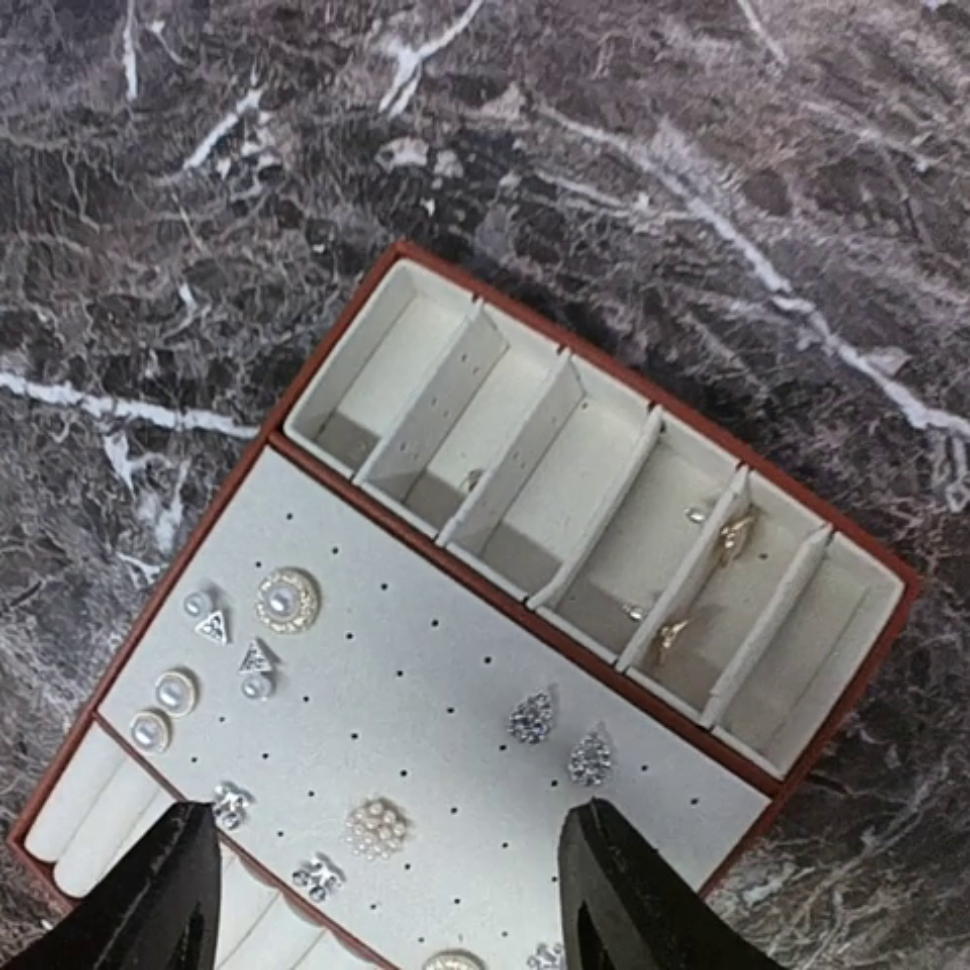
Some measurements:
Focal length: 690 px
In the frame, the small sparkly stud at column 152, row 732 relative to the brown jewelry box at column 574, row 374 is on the left.
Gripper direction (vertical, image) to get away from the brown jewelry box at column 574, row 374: down.
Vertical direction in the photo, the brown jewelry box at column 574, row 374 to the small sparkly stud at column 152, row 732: down.
